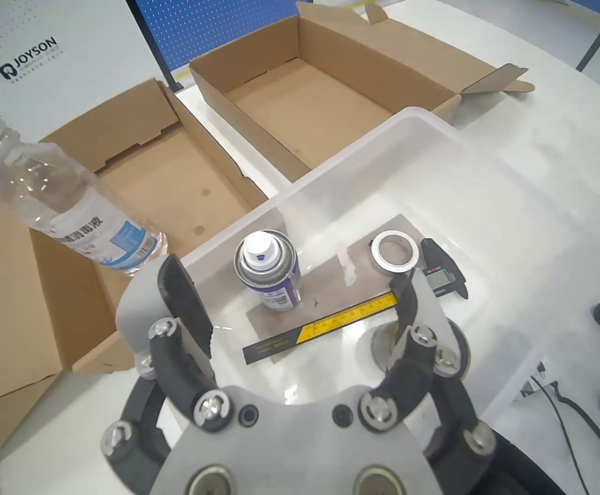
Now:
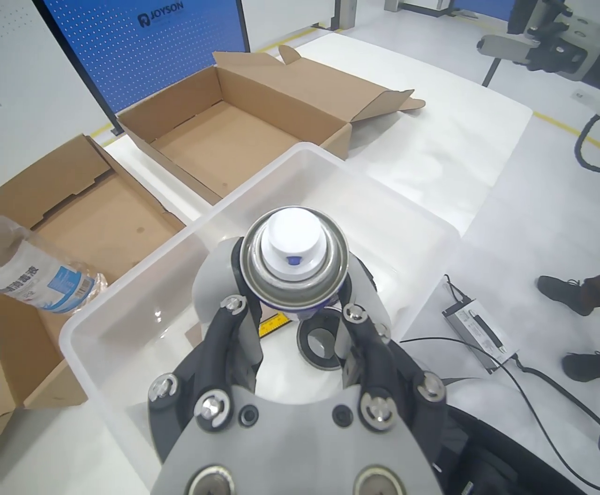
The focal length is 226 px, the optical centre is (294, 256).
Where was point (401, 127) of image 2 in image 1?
[505, 110]
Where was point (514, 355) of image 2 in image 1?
[554, 383]
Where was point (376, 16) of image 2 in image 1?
out of view
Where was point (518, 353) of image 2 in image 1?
[558, 382]
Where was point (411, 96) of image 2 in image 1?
[519, 77]
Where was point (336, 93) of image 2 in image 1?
[437, 60]
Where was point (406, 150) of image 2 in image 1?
[512, 138]
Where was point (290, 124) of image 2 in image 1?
[379, 90]
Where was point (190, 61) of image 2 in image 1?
[251, 23]
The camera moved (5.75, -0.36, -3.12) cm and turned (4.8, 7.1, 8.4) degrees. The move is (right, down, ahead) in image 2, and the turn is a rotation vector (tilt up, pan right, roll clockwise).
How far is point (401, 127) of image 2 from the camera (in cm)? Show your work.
In image 1: (505, 110)
Lens distortion: too large to triangulate
Estimated depth ~ 42.2 cm
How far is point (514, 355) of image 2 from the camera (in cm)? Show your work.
In image 1: (554, 383)
Lens distortion: too large to triangulate
Estimated depth ~ 85.1 cm
